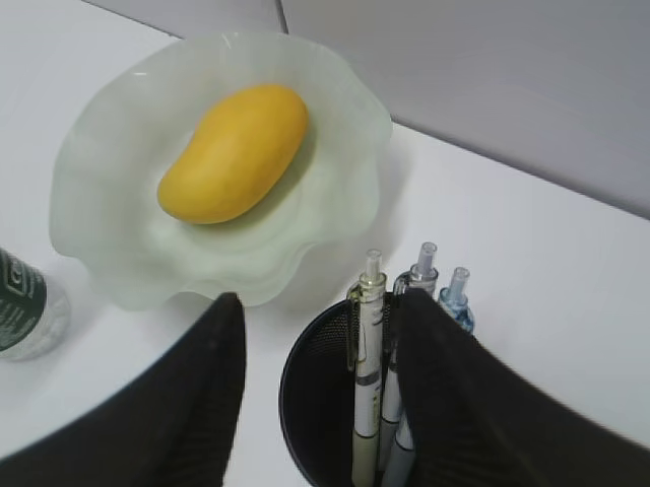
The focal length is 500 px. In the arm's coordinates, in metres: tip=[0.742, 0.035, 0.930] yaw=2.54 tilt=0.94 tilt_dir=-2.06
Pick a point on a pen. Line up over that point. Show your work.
Pen: pixel (369, 291)
Where the gripper would land: (355, 399)
Gap right in the image ≈ 0.010 m
Gap up in the image ≈ 0.030 m
Image right, in the arm's axes = (cos(yaw), sin(yaw)) = (cos(2.54), sin(2.54)) = (-0.824, 0.566)
Image up, in the arm's axes = (-sin(yaw), cos(yaw)) = (-0.566, -0.824)
Move = gap right × image right + gap up × image up = 0.010 × (-0.824, 0.566) + 0.030 × (-0.566, -0.824) = (-0.025, -0.019) m
Target = tip + move = (0.742, 0.035) + (-0.025, -0.019) = (0.717, 0.016) m
Length of the move = √((-0.025)² + (-0.019)²) = 0.031 m
Lined up already (within 0.02 m)? 0.031 ≥ 0.02, so no
